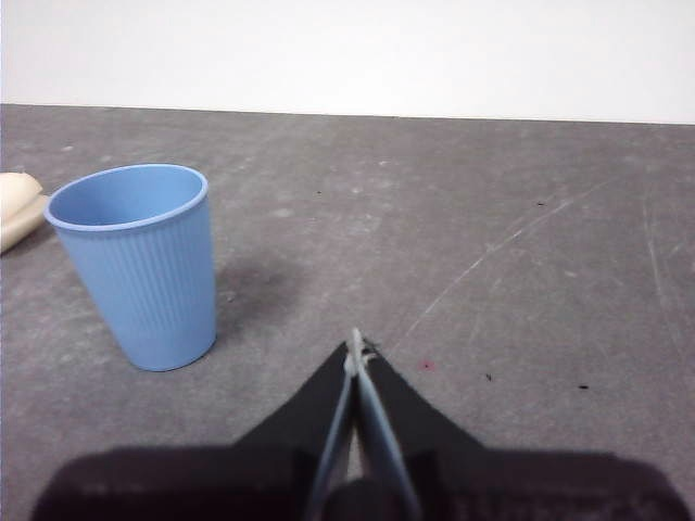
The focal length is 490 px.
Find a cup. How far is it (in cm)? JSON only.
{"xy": [136, 262], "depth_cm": 25.0}
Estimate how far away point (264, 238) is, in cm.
43.9
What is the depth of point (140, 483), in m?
0.052
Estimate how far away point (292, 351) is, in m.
0.316
